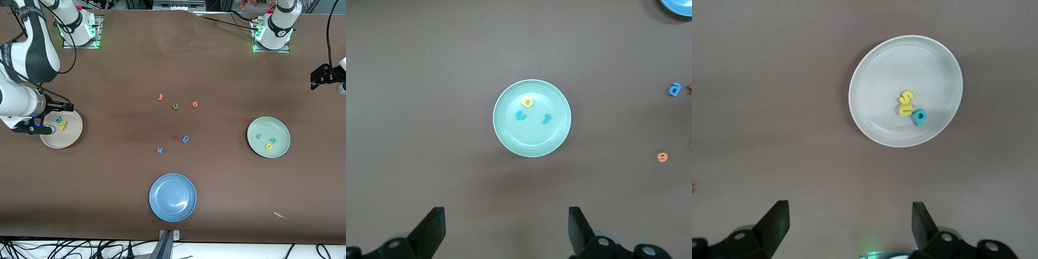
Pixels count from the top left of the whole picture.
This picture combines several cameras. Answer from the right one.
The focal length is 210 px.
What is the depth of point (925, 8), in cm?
32.1
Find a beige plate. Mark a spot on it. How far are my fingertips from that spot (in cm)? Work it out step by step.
Where the fingertips would meet: pixel (852, 206), depth ≈ 16.4 cm
Beige plate: pixel (881, 65), depth ≈ 34.9 cm
Forward = object depth − fingertip depth = 34.9 − 16.4 = 18.5 cm
Right of the fingertips ≈ 3.6 cm
Down from the fingertips ≈ -16.9 cm
Total distance = √(forward² + right² + down²) = √(18.5² + 3.6² + (-16.9)²) = 25.3 cm
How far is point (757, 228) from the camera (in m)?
0.114
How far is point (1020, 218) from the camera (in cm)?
55.8
